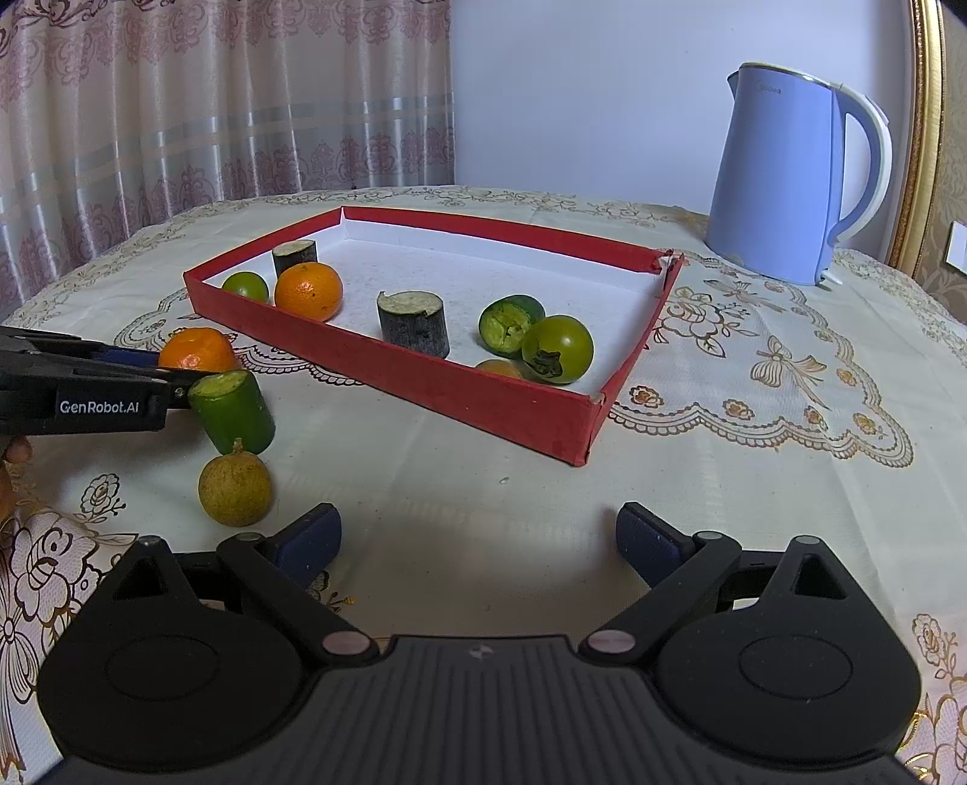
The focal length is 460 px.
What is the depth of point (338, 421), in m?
0.20
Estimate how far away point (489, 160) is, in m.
1.18
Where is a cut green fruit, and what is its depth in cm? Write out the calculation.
Position in the image: (505, 320)
Opposite edges: (489, 349), (526, 295)
Size in the image = √((526 − 489)² + (349 − 295)²) = 65 px
Actual size ≈ 3.6 cm
Depth = focal length × actual size ÷ size in the image = 460 × 3.6 ÷ 65 = 25.5 cm
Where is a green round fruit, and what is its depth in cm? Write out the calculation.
Position in the image: (559, 347)
Opposite edges: (536, 324), (582, 375)
Size in the image = √((582 − 536)² + (375 − 324)²) = 69 px
Actual size ≈ 3.2 cm
Depth = focal length × actual size ÷ size in the image = 460 × 3.2 ÷ 69 = 21.3 cm
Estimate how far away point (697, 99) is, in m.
0.77
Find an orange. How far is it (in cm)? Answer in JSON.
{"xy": [310, 287], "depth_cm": 25.4}
